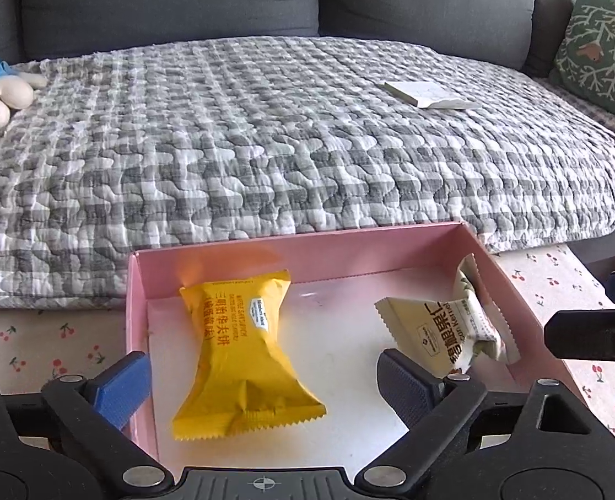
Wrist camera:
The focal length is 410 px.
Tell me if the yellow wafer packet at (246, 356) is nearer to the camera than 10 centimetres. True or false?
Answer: false
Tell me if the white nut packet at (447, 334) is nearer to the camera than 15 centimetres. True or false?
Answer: false
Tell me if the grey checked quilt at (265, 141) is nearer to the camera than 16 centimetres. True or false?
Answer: false
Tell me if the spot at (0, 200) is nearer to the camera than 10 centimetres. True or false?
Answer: false
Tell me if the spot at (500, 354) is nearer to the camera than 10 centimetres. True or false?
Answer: false
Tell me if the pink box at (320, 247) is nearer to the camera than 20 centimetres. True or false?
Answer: false
